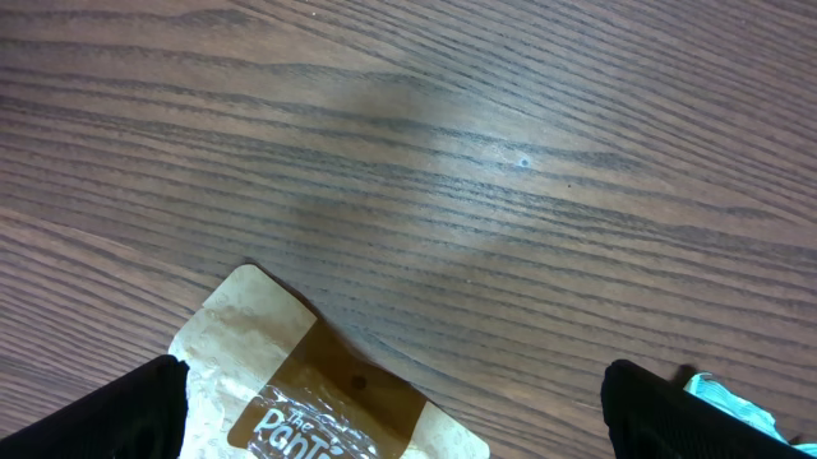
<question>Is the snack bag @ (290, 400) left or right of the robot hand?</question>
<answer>In this image, the snack bag @ (290, 400) sits on the gripper's left.</answer>
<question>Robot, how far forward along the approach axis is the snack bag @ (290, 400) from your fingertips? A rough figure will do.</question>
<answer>The remaining forward travel before the fingers are even with the snack bag @ (290, 400) is 60 mm.</answer>
